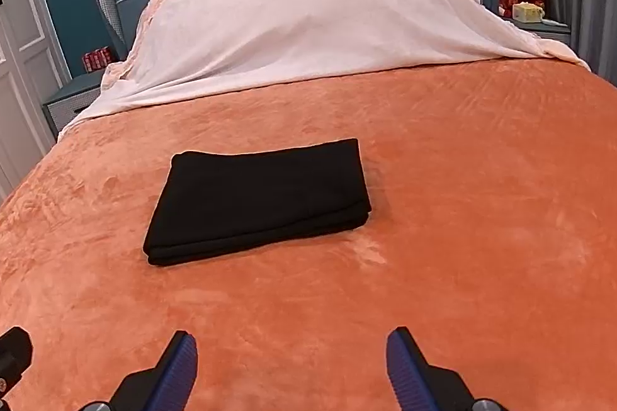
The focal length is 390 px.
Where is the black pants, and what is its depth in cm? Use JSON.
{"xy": [260, 200], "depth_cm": 51.9}
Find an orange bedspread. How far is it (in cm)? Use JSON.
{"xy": [481, 234], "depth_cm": 45.5}
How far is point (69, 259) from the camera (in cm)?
54.9
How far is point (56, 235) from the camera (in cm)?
60.5
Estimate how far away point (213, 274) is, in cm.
47.9
